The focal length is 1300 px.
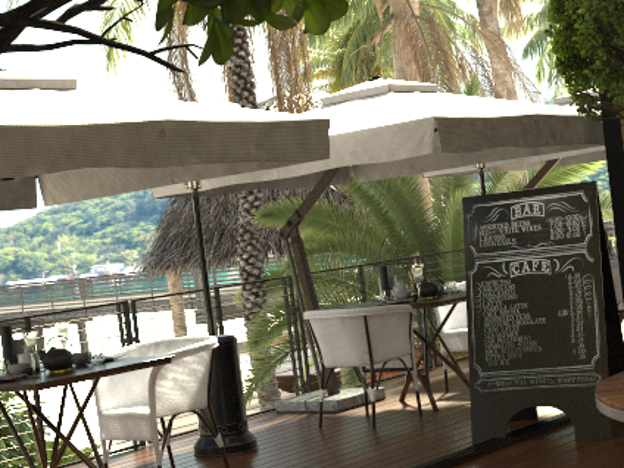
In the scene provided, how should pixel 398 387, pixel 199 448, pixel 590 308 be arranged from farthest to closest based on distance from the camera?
pixel 398 387
pixel 199 448
pixel 590 308

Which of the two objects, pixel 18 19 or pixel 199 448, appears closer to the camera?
pixel 18 19

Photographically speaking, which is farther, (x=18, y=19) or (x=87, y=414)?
(x=87, y=414)

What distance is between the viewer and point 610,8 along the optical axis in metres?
4.34

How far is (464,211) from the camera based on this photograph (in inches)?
305

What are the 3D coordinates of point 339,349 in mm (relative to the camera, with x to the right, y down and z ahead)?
(172, 749, 8481)

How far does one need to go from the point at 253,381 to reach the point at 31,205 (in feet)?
25.9

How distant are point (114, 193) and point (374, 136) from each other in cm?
160

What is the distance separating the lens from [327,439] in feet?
26.8

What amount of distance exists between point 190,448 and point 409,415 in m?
1.50

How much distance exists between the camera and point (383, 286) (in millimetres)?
9276

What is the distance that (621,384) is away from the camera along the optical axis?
5425 mm

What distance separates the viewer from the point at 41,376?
632cm

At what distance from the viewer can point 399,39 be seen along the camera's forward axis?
19669 mm

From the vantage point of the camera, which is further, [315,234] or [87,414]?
[87,414]

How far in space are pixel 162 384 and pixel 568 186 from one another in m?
2.56

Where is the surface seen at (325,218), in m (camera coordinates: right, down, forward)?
(0.16, -0.19, 16.08)

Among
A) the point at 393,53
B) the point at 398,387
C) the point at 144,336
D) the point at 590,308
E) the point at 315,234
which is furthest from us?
the point at 144,336

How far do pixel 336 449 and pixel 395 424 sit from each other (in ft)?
2.71

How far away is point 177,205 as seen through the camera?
2693cm

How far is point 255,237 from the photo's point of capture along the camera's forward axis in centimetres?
1638

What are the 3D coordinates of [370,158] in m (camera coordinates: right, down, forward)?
(0.34, -0.45, 7.87)

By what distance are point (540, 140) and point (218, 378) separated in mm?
2569
